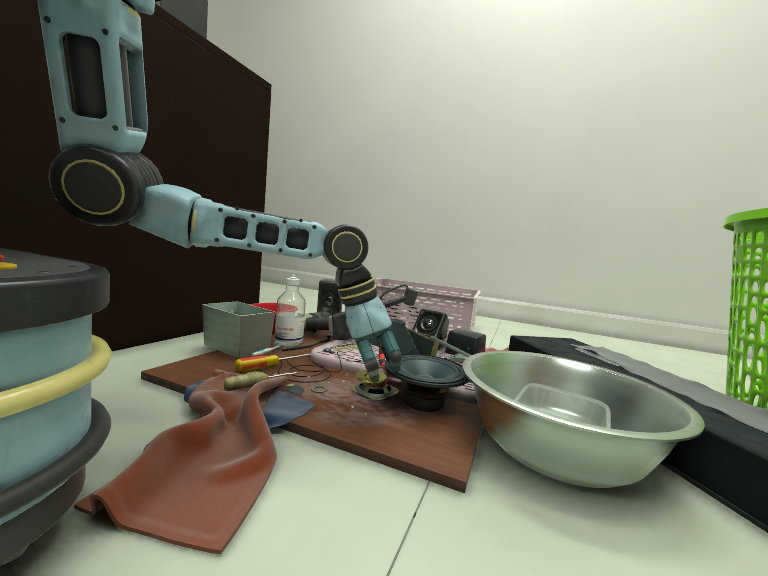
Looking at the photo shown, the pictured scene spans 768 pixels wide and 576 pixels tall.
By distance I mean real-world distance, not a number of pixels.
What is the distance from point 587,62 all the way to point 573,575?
1874mm

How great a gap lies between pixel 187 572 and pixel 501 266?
5.364ft

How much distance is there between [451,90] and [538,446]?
5.822ft

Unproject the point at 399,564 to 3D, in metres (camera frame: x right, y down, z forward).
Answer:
(0.014, 0.257, 0.319)

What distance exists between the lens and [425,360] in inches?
26.53

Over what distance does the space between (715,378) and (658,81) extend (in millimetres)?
1198

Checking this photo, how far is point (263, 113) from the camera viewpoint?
1092mm

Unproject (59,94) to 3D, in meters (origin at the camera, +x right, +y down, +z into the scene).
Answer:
(-0.347, -0.207, 0.367)

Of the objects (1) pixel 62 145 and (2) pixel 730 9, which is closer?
(1) pixel 62 145

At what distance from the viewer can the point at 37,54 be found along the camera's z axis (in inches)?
23.56

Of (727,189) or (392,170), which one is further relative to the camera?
(392,170)

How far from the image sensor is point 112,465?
0.41 meters

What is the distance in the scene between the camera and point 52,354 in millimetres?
264

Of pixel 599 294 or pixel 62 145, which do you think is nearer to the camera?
pixel 62 145

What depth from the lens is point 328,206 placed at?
2055mm

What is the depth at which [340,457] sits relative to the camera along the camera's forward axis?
47.1 centimetres

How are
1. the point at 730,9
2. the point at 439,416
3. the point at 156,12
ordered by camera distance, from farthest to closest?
the point at 730,9
the point at 156,12
the point at 439,416

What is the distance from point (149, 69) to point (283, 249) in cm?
64.9

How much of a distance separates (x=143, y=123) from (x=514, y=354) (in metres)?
0.71

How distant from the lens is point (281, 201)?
7.164 feet

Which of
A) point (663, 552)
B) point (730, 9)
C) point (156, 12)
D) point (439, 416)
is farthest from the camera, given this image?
point (730, 9)

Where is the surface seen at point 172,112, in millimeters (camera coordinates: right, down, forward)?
(-510, -423, 827)

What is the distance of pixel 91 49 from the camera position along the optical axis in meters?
0.37
